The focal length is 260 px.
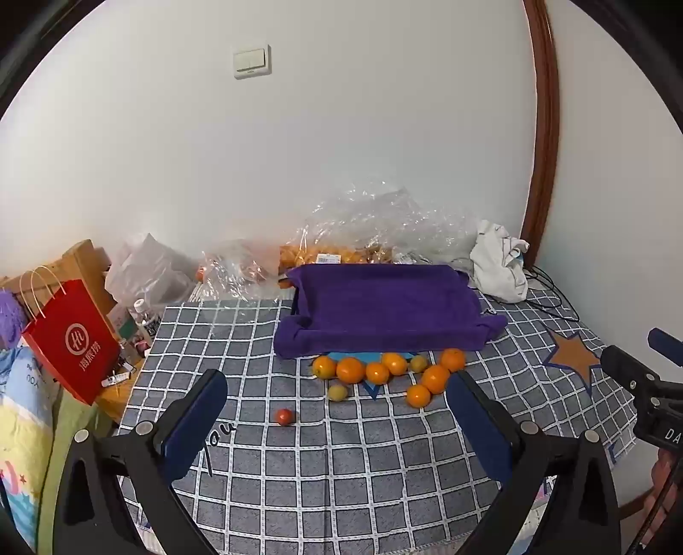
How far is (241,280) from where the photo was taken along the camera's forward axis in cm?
51.4

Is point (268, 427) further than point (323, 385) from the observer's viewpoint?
No

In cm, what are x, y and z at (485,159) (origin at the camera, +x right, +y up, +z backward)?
(40.2, 37.3, -56.2)

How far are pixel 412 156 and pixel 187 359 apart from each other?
65.6 cm

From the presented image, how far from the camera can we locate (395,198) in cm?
61.3

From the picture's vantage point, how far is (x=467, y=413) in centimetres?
8.7

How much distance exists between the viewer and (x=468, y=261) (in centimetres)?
61.2

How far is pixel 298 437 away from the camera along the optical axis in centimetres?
28.9

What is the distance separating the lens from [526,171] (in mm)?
571

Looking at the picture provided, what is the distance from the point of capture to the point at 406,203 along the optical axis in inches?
24.24

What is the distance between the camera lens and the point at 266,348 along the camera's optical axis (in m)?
0.411

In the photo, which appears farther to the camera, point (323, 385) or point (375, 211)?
point (375, 211)

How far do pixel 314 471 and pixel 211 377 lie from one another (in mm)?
236

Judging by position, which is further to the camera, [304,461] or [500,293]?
[500,293]

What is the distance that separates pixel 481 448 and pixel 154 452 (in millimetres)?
108

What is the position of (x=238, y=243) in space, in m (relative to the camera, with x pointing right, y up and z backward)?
(-0.218, 0.117, -0.544)

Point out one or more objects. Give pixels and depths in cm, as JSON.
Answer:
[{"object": "checked cloth", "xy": [341, 460], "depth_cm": 26.5}, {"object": "purple-lined tray", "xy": [384, 308], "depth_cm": 48.9}]

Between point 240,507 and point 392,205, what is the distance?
2.174ft
